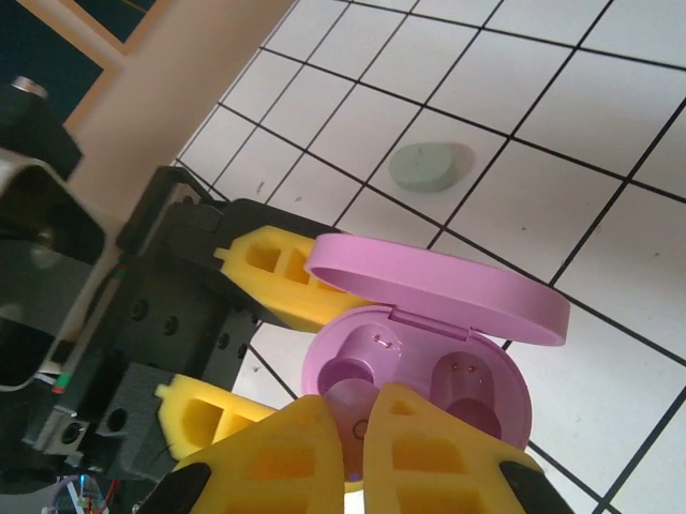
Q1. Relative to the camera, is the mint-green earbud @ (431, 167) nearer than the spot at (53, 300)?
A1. no

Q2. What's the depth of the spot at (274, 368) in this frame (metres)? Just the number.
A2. 0.402

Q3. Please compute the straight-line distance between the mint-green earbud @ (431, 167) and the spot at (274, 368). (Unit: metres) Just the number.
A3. 0.234

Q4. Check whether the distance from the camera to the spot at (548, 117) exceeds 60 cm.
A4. no

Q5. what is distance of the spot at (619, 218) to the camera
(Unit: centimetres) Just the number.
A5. 30.8

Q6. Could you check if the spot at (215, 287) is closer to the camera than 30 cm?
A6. yes

